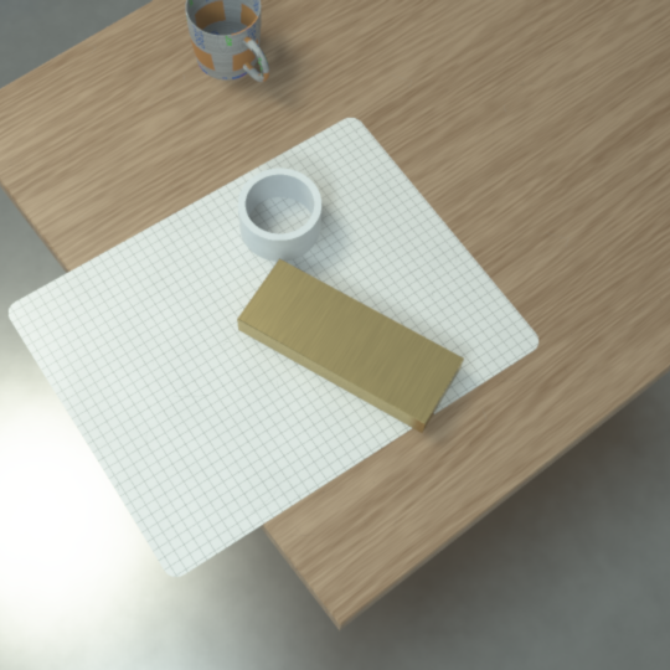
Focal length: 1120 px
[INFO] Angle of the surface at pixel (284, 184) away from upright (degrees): 0
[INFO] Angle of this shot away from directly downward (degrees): 25
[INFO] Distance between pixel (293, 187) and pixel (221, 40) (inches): 8
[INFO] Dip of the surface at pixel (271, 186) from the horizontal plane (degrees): 90
